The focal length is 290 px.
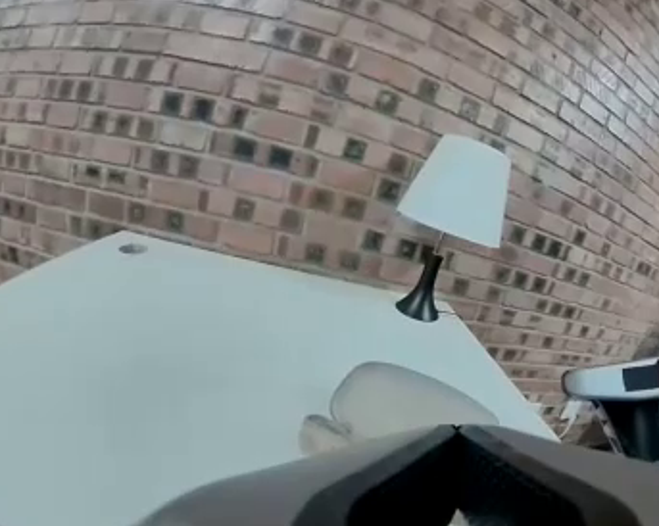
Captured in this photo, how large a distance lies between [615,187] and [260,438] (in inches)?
40.34

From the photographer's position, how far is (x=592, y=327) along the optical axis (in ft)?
2.280

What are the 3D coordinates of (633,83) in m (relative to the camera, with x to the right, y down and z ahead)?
(0.838, -0.585, 0.469)

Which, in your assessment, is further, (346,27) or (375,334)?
(346,27)

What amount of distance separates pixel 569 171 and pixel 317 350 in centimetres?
75.3

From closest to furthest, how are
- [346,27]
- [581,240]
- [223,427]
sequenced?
[223,427], [346,27], [581,240]

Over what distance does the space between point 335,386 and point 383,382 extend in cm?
8.8

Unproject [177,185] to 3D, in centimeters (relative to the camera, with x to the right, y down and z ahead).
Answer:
(-33.4, -16.4, 64.2)

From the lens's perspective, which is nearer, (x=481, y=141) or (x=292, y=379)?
(x=292, y=379)

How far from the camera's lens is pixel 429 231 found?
25.21 inches

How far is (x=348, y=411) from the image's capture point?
267 mm

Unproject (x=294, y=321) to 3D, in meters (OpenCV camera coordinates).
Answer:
(-0.056, 0.092, 0.475)

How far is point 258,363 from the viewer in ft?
1.189

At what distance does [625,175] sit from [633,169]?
44 millimetres

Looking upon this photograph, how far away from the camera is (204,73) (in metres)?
0.574

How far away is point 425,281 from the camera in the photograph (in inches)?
22.28

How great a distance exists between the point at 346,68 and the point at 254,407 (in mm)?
615

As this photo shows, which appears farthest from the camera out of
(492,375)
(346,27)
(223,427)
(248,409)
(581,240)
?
(581,240)

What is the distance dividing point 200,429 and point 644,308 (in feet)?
4.486

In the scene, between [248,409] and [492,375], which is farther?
[492,375]

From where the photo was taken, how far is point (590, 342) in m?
0.713

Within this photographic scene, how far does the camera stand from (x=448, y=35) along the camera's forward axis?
20.26 inches

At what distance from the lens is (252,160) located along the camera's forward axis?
0.621m
